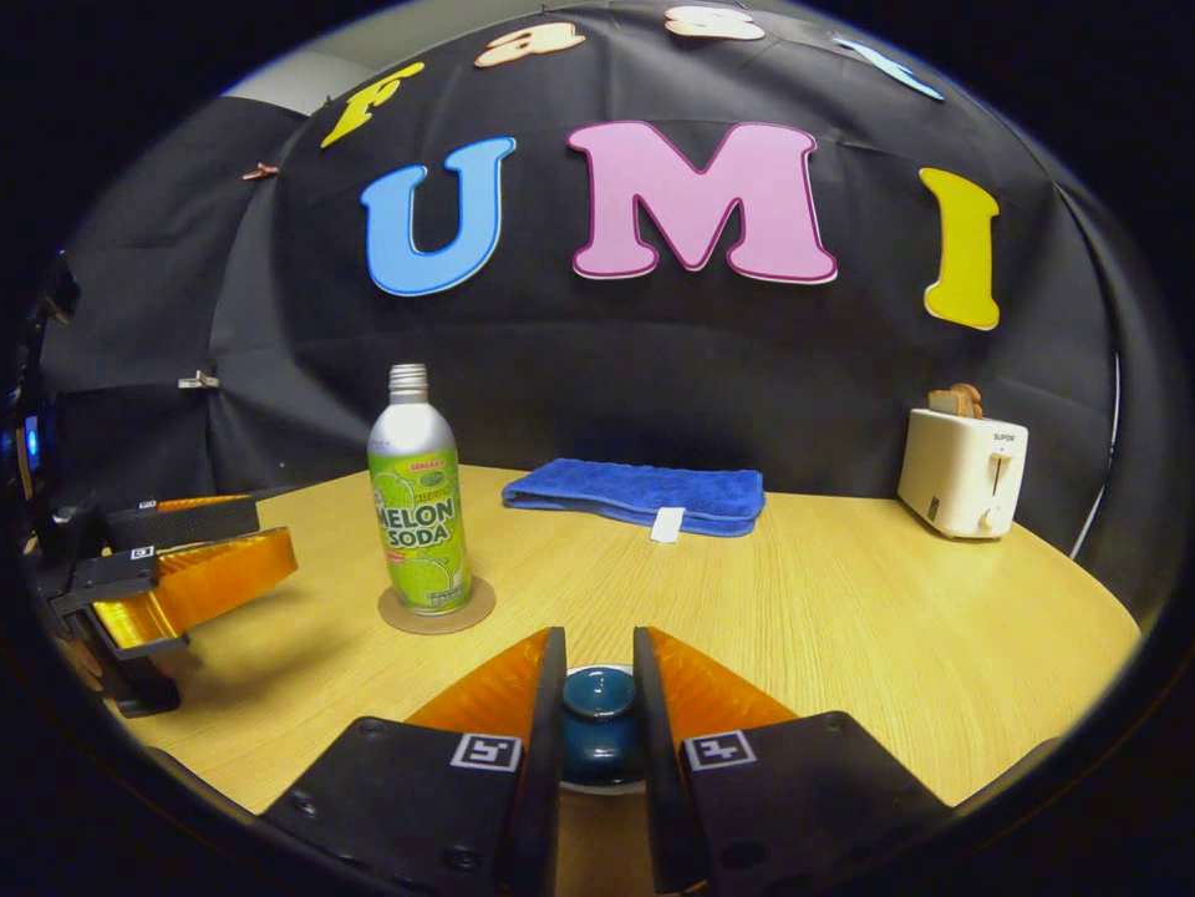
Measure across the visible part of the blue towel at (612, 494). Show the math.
True size ≈ 37.2 cm
Edge pixels: (504, 488), (763, 504)
Apparent size = √((763 − 504)² + (504 − 488)²) = 259 px
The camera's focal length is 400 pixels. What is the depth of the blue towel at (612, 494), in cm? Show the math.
Distance from the camera = focal length × true size ÷ apparent size = 400 × 37.2 ÷ 259 = 57.5 cm
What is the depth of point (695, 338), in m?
0.55
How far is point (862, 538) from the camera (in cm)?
41.5
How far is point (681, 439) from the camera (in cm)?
63.1
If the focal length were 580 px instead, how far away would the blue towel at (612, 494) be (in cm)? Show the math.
Distance from the camera = focal length × true size ÷ apparent size = 580 × 37.2 ÷ 259 = 83.3 cm
